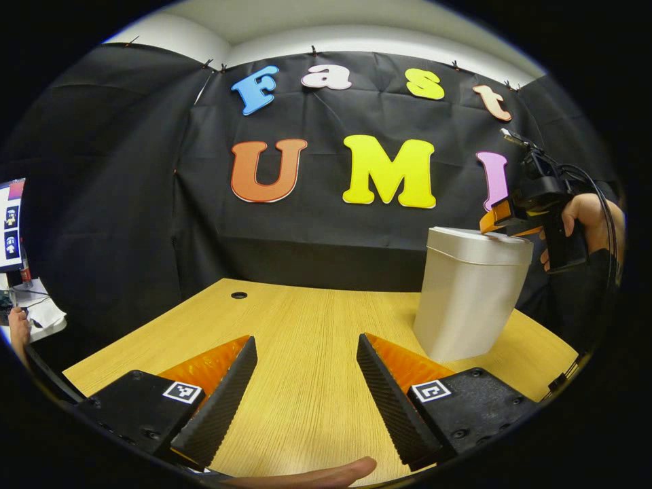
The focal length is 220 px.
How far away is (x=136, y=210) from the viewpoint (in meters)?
0.524

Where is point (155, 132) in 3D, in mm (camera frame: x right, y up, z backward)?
(-634, 495, -522)

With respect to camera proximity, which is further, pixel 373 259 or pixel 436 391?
pixel 373 259

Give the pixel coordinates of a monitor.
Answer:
(4, 224)

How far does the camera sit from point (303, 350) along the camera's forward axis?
368 mm

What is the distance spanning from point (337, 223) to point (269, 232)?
0.756 ft

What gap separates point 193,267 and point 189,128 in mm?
677

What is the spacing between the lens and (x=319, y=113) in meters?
0.695

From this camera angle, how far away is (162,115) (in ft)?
1.715

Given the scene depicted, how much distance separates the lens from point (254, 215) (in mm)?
719

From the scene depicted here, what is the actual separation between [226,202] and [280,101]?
0.526 metres

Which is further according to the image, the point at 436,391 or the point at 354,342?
the point at 354,342

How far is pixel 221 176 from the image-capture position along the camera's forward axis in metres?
0.701

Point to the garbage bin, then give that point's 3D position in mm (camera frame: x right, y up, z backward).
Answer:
(467, 299), at (230, -97, -287)

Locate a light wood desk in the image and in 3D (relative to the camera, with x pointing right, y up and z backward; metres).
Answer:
(299, 339), at (-0.051, -0.222, -0.404)

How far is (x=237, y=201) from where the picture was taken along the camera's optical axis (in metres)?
0.717

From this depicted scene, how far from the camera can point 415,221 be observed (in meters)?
0.702

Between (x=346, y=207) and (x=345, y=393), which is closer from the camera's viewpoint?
(x=345, y=393)

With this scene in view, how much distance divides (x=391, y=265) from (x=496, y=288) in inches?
17.46

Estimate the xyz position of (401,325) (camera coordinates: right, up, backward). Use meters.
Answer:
(0.188, -0.225, -0.480)
